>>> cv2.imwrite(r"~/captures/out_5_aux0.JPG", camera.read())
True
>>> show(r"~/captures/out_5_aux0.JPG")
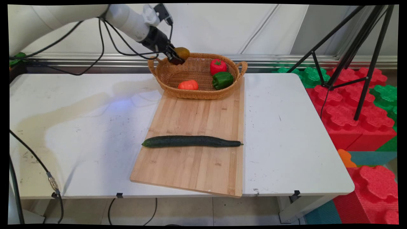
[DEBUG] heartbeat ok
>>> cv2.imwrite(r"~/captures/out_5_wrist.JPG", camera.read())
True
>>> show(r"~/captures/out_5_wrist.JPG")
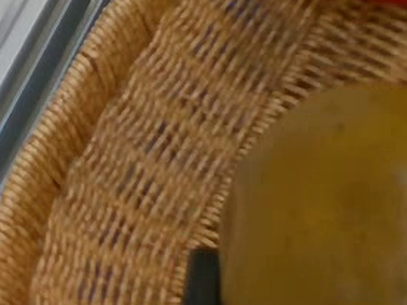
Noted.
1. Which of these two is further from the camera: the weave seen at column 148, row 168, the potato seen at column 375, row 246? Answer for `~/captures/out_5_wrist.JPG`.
The weave.
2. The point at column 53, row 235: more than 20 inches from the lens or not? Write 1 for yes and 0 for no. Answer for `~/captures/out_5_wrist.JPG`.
0
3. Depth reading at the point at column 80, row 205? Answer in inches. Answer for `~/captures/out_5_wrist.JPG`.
12.7 inches.
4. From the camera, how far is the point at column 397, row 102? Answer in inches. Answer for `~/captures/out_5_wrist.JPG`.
6.2 inches.
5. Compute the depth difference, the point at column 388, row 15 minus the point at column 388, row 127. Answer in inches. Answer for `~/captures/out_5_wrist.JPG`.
8.3 inches.
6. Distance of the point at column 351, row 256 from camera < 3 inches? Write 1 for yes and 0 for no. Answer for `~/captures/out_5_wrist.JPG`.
0
